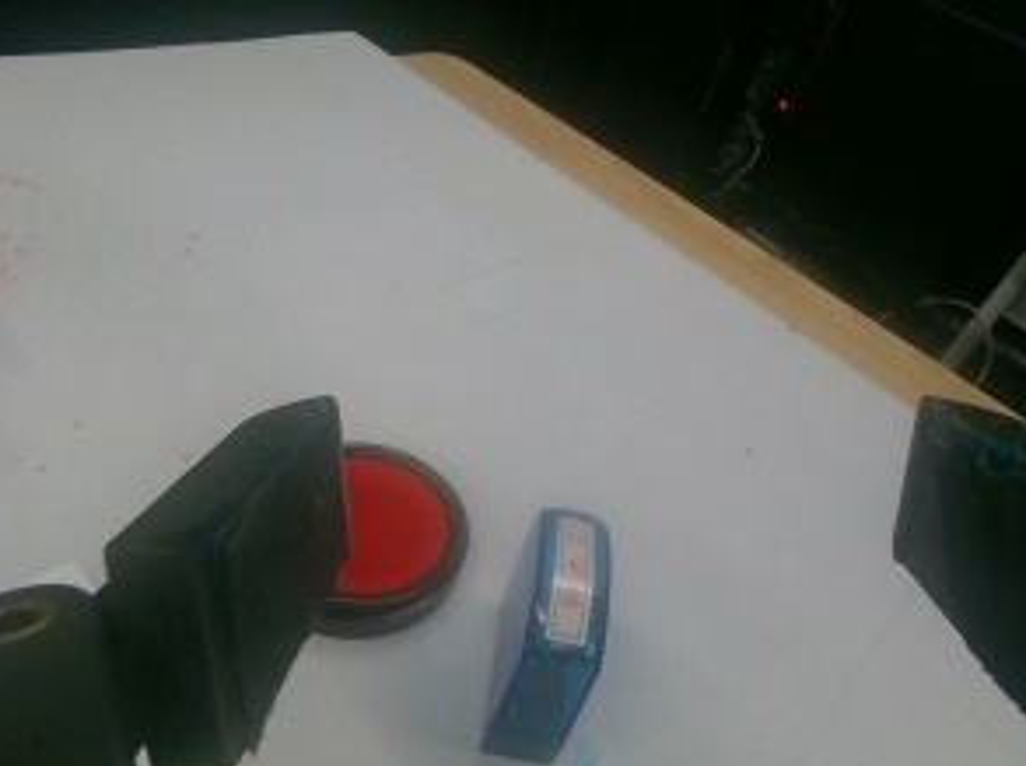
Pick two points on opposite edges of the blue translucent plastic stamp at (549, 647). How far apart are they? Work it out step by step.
Actual size ≈ 6.9 cm
Opposite edges: (533, 761), (570, 512)
Size in pixels = √((570 - 533)² + (761 - 512)²) = 252 px
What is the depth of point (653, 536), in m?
0.284
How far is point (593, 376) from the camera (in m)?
0.345
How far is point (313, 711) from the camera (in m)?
0.208
